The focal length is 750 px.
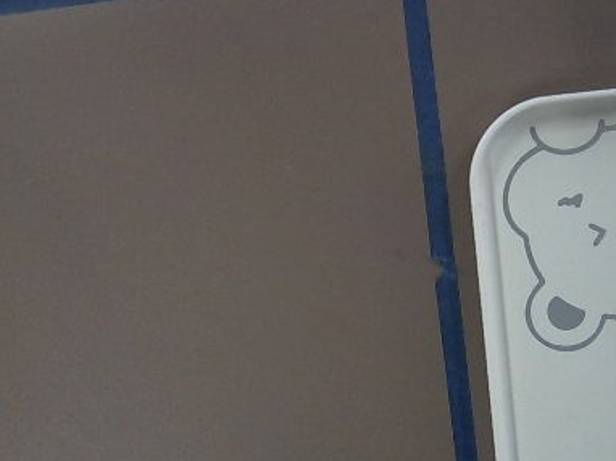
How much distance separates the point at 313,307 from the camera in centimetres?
33.3

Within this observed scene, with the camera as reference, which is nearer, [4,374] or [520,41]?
[520,41]

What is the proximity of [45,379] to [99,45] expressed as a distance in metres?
0.150

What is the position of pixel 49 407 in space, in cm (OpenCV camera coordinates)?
(-11.7, 8.0, 34.9)

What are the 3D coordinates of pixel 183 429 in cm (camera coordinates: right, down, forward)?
(-5.6, 9.0, 34.3)

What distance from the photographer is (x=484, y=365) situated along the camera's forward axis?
0.326m

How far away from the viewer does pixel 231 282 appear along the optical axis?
335 millimetres

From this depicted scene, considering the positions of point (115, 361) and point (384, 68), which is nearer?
point (384, 68)

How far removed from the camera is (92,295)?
1.123 ft

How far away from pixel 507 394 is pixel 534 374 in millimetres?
15

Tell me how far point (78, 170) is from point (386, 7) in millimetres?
151

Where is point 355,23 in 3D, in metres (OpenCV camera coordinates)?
(0.020, -0.088, 0.320)

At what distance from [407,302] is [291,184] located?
7.3 centimetres

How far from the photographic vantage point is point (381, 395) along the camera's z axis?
33.3cm

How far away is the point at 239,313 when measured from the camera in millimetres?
336

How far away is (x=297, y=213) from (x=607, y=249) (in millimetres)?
135

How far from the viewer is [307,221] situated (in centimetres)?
33.0

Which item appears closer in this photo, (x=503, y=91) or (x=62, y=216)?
(x=503, y=91)

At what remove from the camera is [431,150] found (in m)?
0.322

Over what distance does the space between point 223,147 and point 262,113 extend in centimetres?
2.2

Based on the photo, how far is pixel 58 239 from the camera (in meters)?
0.342
